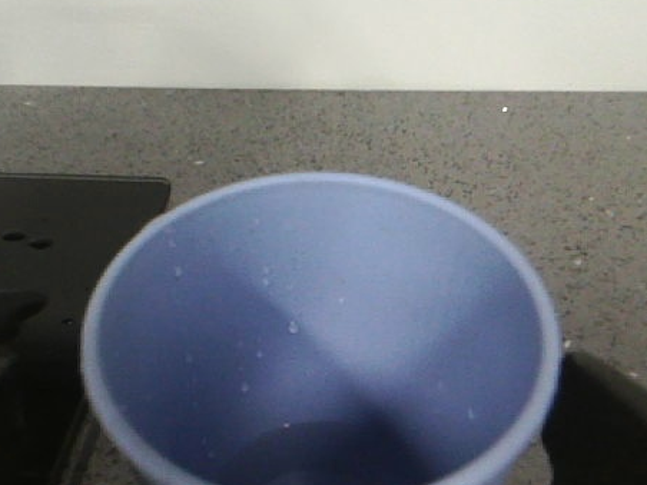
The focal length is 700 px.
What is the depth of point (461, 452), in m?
0.136
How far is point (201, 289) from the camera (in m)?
0.136
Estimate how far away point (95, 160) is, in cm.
35.7
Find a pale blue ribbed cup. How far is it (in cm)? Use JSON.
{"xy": [324, 351], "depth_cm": 15.5}
